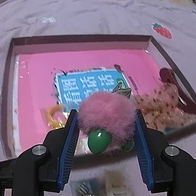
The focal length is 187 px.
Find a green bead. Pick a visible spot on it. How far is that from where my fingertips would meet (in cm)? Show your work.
Where the fingertips would meet: at (103, 119), depth ≈ 13.1 cm
Green bead: at (99, 142), depth ≈ 9.7 cm
Forward = object depth - fingertip depth = 9.7 - 13.1 = -3.4 cm
Right of the fingertips ≈ -0.2 cm
Down from the fingertips ≈ 0.4 cm
Straight-line distance = √(forward² + right² + down²) = √((-3.4)² + (-0.2)² + 0.4²) = 3.4 cm
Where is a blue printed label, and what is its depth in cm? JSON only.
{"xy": [88, 87], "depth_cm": 30.9}
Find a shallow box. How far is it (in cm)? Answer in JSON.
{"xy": [177, 71], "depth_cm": 34.5}
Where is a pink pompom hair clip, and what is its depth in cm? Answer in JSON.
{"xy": [106, 115], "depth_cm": 9.9}
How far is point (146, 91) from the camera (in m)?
0.331
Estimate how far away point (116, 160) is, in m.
0.227
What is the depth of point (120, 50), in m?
0.404
